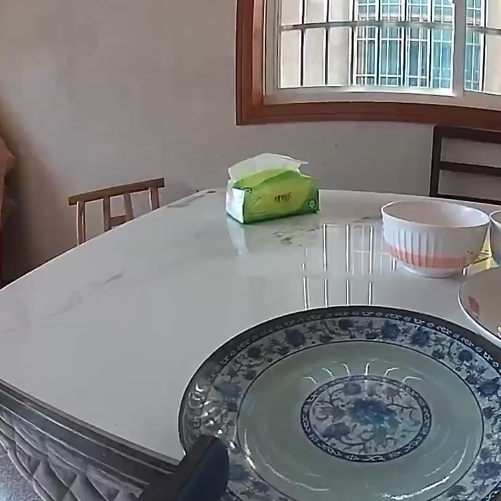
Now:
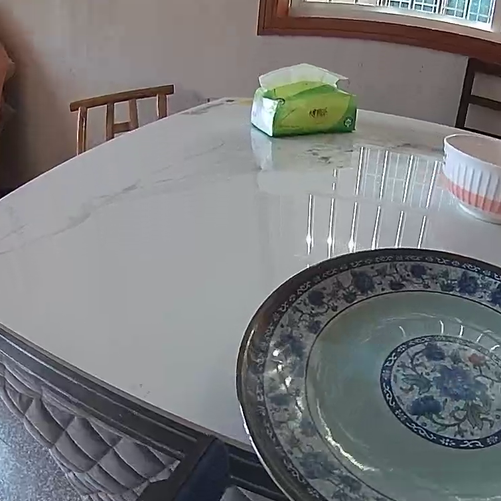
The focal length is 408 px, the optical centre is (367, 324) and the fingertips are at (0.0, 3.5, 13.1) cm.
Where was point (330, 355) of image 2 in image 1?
[261, 396]
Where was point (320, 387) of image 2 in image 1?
[249, 421]
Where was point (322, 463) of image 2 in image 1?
[241, 471]
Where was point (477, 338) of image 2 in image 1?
[393, 374]
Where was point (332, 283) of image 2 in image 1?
[268, 340]
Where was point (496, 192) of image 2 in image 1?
[428, 249]
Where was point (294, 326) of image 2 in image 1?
[233, 374]
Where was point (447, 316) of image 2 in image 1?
[369, 358]
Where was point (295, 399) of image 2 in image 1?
[228, 429]
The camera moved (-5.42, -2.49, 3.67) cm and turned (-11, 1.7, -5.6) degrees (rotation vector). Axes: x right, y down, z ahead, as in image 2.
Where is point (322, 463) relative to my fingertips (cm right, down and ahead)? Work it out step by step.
In image 1: (241, 471)
Lens distortion: too large to triangulate
Depth by eye ≈ 15.3 cm
Right of the camera ≈ -1.7 cm
Down from the camera ≈ 5.5 cm
From the fingertips = (right, down, depth) - fingertips = (-1.7, 5.5, 15.3) - (0.0, 3.5, 13.1) = (-1.7, 2.0, 2.2) cm
If I closed now, would that point be between the fingertips? no
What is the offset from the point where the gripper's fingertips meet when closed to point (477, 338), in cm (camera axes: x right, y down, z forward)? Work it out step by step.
In image 1: (393, 374)
Lens distortion: small
Corrected for the turn = (393, 374) rotated by (11, -1.7, 5.6) degrees = (380, 297)
Shift in x = 380 - 477 = -97 px
Pixels from centre = 380 - 367 = 13 px
Depth = (focal length × move right - pixels from centre × move ahead) / shift = (408 × (-5.42) - 13 × 3.67) / (-97) = (-2211.36 - 47.71) / (-97) = -2259.07 / (-97) = 23.3 cm
Right of the camera ≈ 6.5 cm
Down from the camera ≈ 0.8 cm
From the fingertips = (right, down, depth) - fingertips = (6.5, 0.8, 23.3) - (0.0, 3.5, 13.1) = (6.5, -2.7, 10.2) cm
If I closed now, would that point be between the fingertips? no
